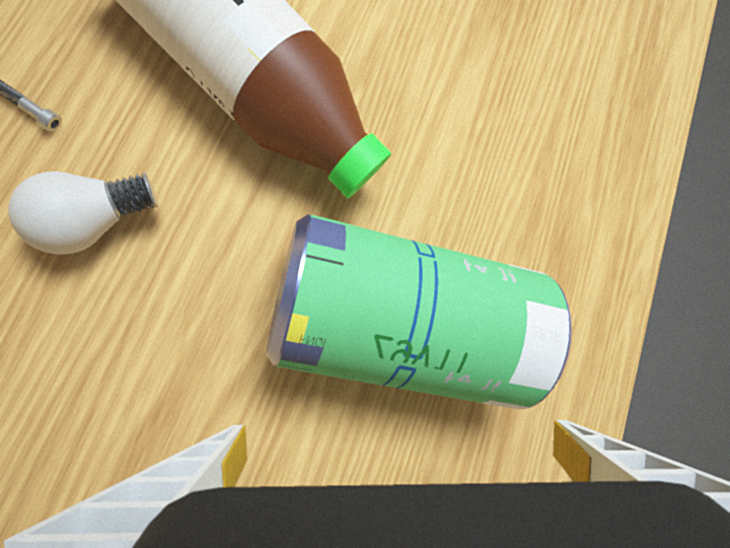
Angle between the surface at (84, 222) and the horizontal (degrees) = 54
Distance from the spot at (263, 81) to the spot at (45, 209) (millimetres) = 99
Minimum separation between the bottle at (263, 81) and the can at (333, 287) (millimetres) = 17
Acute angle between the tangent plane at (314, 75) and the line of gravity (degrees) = 65
